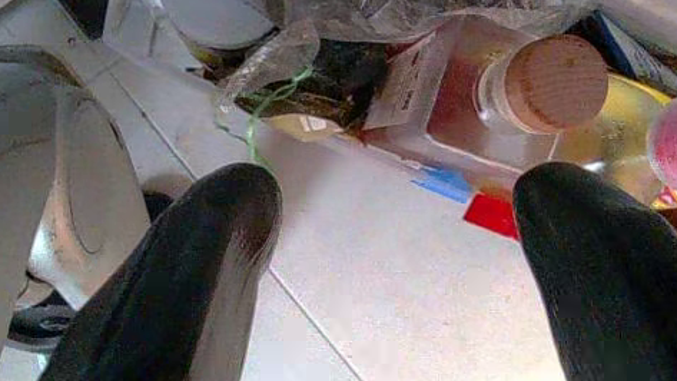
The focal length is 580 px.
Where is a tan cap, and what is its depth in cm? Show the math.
Position in the image: (557, 76)
Edge pixels: (507, 98), (606, 68)
Span in pixels = sqrt((606 - 507)^2 + (98 - 68)^2) = 103 px
True span ≈ 3.4 cm
Depth = focal length * true span / span in pixels = 580 * 3.4 / 103 = 19.1 cm
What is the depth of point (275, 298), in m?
0.61
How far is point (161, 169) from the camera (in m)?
0.61
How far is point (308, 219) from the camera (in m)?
0.61
